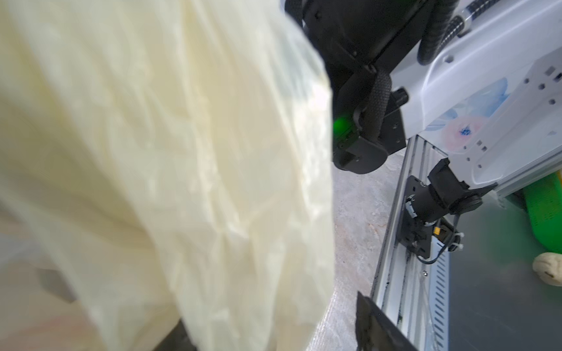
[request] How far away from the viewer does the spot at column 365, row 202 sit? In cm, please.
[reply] 44 centimeters
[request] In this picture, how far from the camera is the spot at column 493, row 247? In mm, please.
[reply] 483 millimeters
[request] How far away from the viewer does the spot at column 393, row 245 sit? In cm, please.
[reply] 41 centimeters
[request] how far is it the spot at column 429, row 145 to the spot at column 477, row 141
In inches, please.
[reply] 15 inches
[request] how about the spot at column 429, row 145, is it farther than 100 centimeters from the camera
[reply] no
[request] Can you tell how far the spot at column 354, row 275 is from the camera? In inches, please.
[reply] 14 inches
